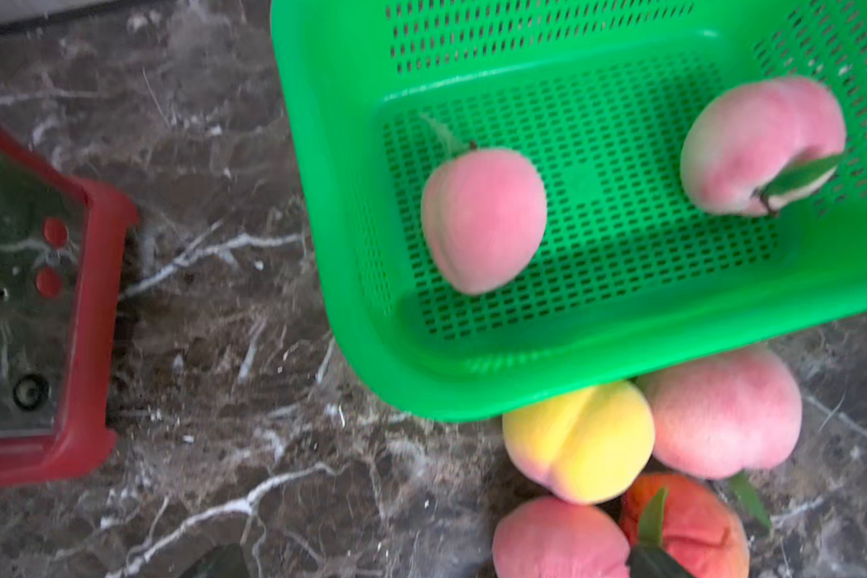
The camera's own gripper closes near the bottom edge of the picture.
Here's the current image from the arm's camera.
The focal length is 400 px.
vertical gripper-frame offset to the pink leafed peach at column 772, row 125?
Move 9 centimeters up.
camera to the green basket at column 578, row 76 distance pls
The depth is 31 centimeters.
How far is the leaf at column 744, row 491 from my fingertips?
roughly 22 centimeters
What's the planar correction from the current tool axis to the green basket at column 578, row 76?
You'd move 11 centimeters to the right and 12 centimeters up.
